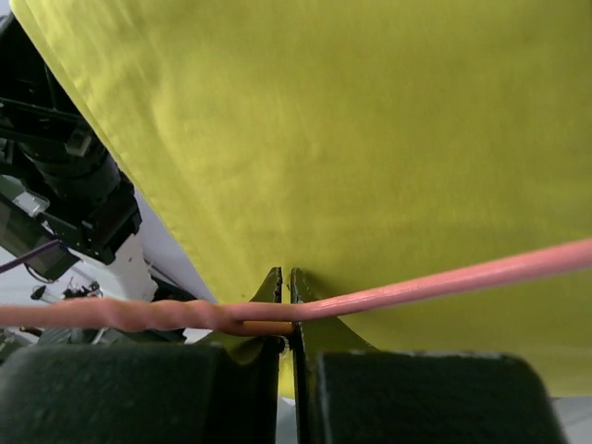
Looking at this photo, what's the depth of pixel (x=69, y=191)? Looks like 31.0 cm.
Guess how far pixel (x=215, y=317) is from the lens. 8.6 cm or so.
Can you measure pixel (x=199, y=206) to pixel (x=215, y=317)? Around 7.1 cm.
